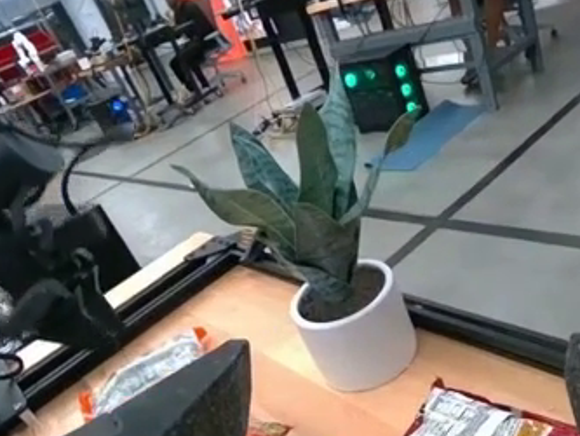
**Question:** Find the potted plant. Give the pixel, then the depth in m. If it isn't there, say "not visible".
**Answer:** (x=321, y=222), 0.41 metres

